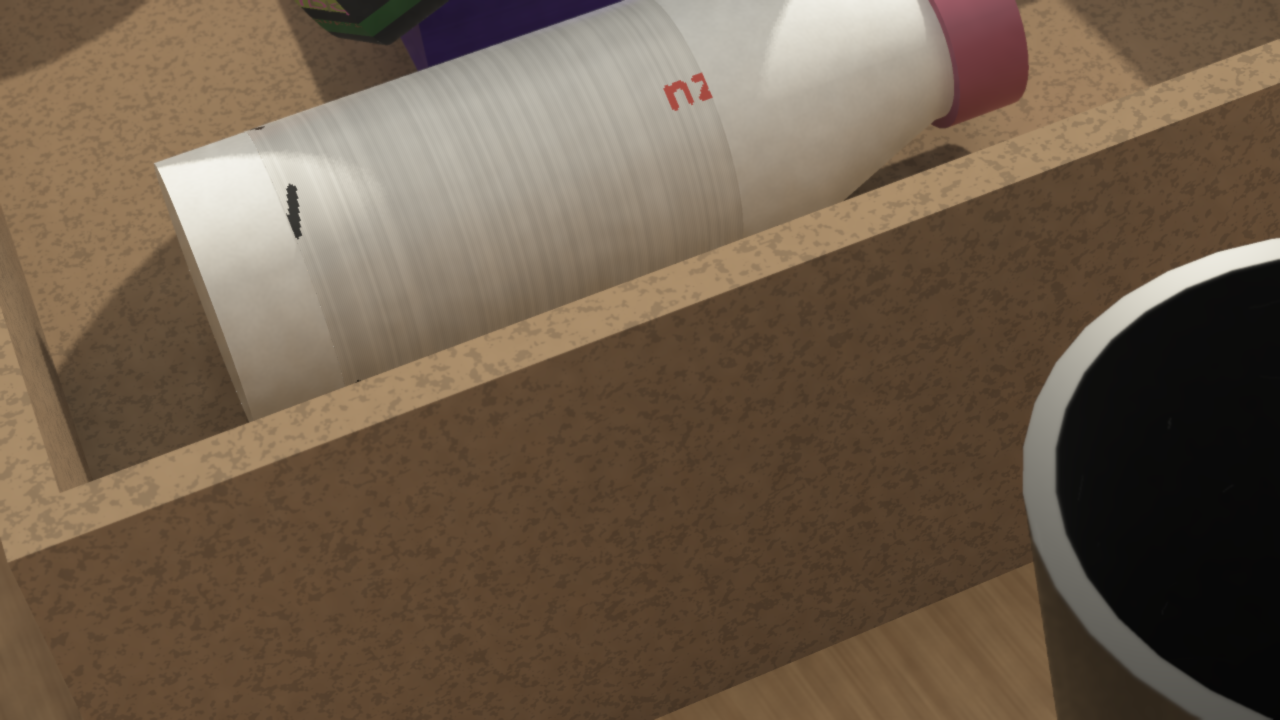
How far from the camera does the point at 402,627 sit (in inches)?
11.28

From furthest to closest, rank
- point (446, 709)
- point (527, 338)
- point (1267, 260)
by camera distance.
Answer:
point (446, 709)
point (527, 338)
point (1267, 260)

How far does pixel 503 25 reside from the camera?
1.362 feet

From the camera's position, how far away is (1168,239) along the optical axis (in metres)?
0.298

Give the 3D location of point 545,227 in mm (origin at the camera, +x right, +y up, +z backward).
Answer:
(-15, 20, -346)

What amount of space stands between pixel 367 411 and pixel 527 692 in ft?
0.193

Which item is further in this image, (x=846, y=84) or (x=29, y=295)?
(x=29, y=295)

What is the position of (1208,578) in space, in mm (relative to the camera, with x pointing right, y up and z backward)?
(65, -25, -254)

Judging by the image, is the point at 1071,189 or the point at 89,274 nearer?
the point at 1071,189

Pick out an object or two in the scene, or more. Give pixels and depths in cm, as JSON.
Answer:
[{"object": "bottle", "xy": [557, 171], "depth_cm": 34.5}]

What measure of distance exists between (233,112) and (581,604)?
0.170 meters

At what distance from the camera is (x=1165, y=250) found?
0.300m

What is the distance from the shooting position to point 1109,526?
236 mm

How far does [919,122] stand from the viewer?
37.3 centimetres

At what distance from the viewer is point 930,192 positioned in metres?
0.280

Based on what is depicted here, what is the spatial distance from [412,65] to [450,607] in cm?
17.2

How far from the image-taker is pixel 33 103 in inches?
17.32

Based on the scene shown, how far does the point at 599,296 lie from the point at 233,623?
0.197 feet
